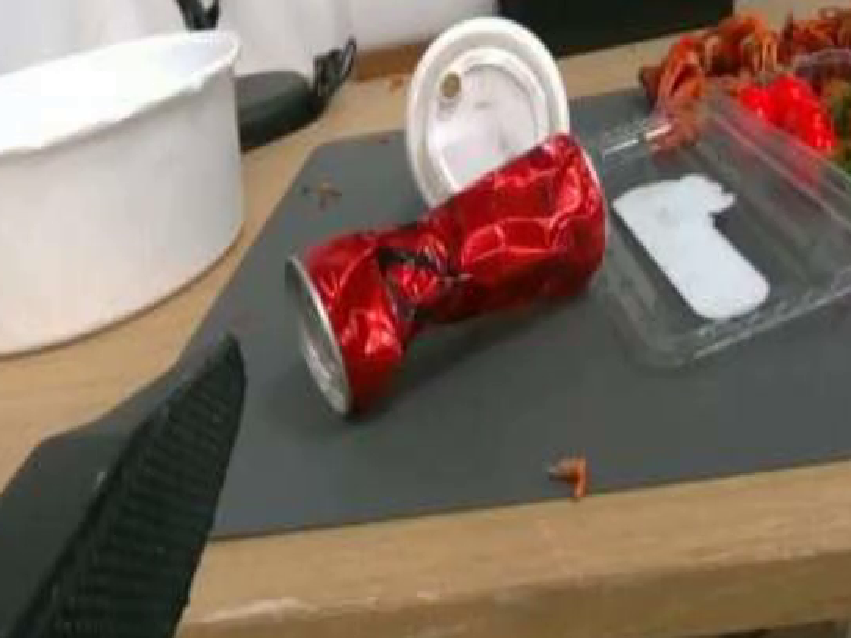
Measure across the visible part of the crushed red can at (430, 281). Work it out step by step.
True size ≈ 13.6 cm
Opposite edges: (301, 347), (602, 196)
Size in the image = √((602 − 301)² + (347 − 196)²) = 337 px
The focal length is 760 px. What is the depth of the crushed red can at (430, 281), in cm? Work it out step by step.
Depth = focal length × true size / size in the image = 760 × 13.6 / 337 = 30.7 cm
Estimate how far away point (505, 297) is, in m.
0.331
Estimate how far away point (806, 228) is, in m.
0.344
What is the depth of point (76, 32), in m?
0.831
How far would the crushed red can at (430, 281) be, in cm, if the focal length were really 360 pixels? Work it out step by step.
Depth = focal length × true size / size in the image = 360 × 13.6 / 337 = 14.5 cm
